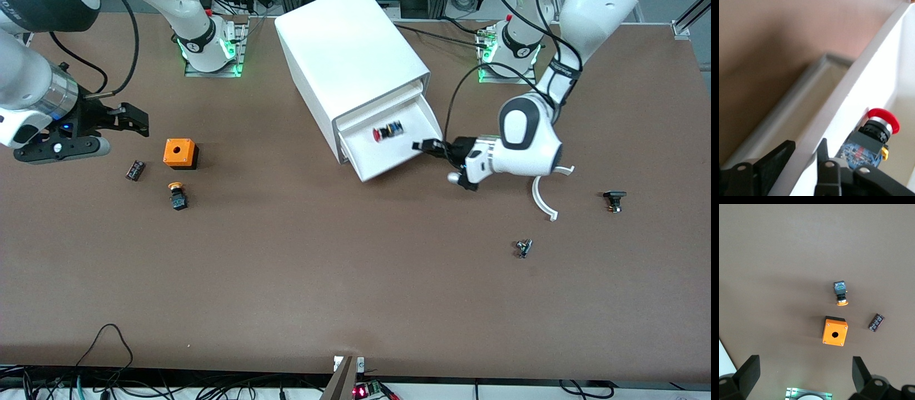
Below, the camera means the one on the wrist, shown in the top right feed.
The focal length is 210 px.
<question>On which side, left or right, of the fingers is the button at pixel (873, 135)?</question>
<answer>right</answer>
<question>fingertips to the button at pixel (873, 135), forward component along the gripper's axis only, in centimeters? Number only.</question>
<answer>7</answer>
